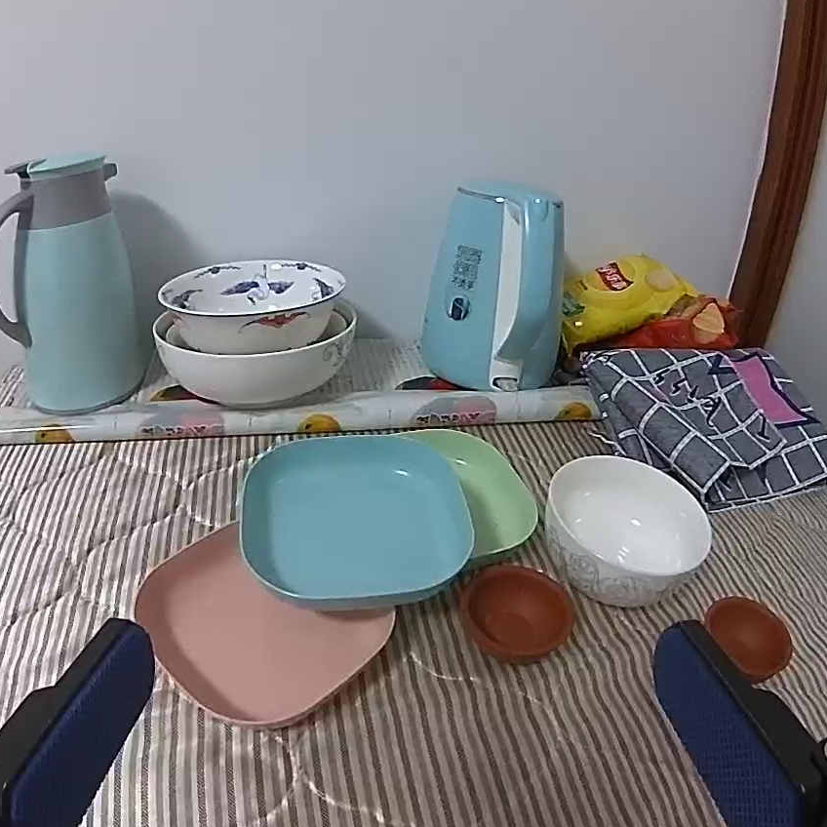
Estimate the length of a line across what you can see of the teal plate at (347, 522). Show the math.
Actual size ~ 14.5 cm
Edges: (239, 523), (471, 523)
Size in the image = 471 - 239 = 232 px
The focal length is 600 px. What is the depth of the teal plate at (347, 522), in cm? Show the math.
Depth = focal length * actual size / size in the image = 600 * 14.5 / 232 = 37.5 cm
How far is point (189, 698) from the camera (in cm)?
28.5
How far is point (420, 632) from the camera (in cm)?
37.3
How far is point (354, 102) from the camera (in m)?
0.548
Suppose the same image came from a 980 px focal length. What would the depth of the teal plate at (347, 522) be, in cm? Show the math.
Depth = focal length * actual size / size in the image = 980 * 14.5 / 232 = 61.2 cm
